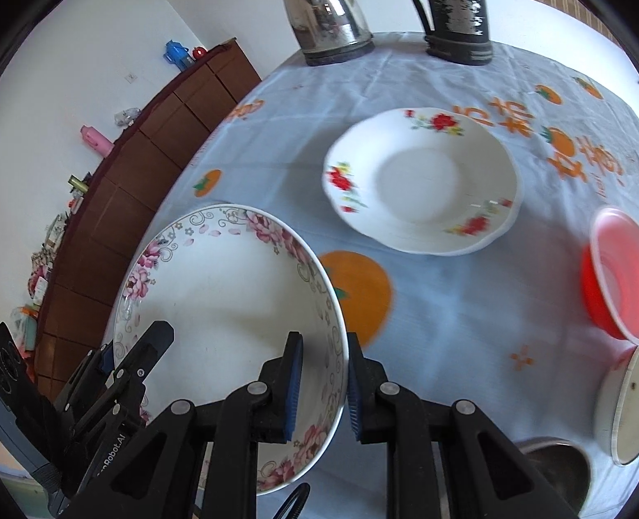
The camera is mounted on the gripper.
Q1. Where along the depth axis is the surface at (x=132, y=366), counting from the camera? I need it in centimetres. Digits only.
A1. 10.9

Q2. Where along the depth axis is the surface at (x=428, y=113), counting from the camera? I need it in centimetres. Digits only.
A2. 21.9

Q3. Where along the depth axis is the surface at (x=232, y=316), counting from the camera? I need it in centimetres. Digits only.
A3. 14.7

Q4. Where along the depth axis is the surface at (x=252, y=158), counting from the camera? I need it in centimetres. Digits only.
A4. 32.6

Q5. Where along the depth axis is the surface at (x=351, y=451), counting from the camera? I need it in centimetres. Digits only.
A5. 14.5

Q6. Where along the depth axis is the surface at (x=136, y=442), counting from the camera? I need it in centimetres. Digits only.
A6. 4.2

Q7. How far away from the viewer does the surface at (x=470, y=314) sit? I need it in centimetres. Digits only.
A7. 15.9

